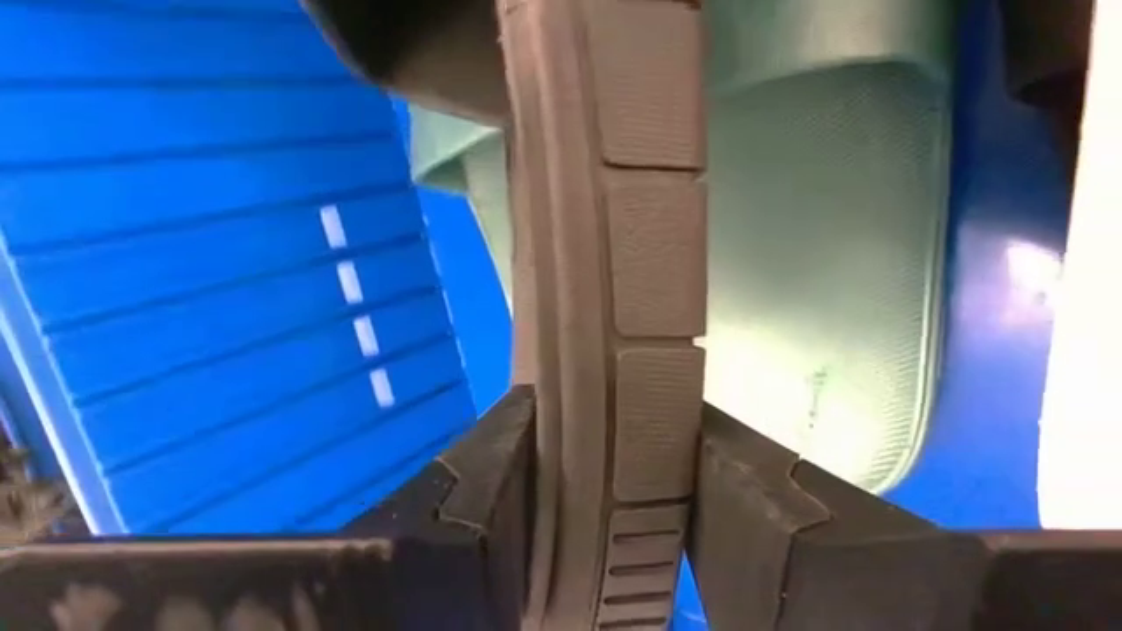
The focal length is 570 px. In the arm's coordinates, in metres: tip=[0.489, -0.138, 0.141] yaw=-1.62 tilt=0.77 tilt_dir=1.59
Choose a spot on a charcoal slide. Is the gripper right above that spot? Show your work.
Charcoal slide: pixel (603, 263)
Where the gripper would land: (821, 281)
Error right in the image ≈ 0.008 m (measured in the arm's xy plane; from this camera angle, the point appears left of the landing spot)
Error up in the image ≈ 0.034 m
Image right, in the arm's axes = (cos(yaw), sin(yaw)) = (cos(-1.62), sin(-1.62)) = (-0.049, -0.999)
Image up, in the arm's axes = (-sin(yaw), cos(yaw)) = (0.999, -0.049)
Move = error right × image right + error up × image up = 0.008 × (-0.049, -0.999) + 0.034 × (0.999, -0.049) = (0.034, -0.010) m
Goal = tip + move = (0.489, -0.138) + (0.034, -0.010) = (0.523, -0.148) m
Length of the move = √(0.034² + (-0.010)²) = 0.035 m
Lined up (within 0.02 m)? 0.035 ≥ 0.02, so no
